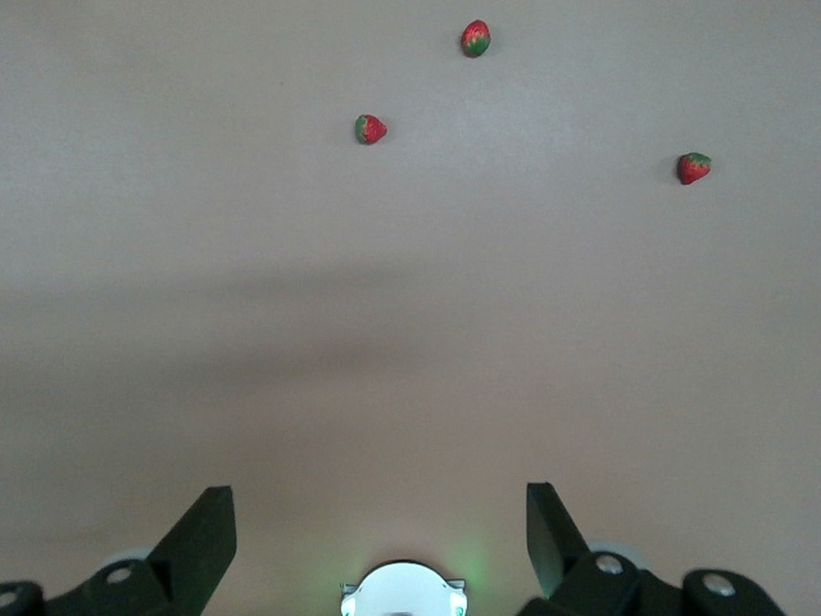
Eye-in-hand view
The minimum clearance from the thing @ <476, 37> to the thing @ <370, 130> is 12.1 centimetres.
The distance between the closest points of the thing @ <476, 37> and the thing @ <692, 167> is 26.7 centimetres.
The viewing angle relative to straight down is 13°.
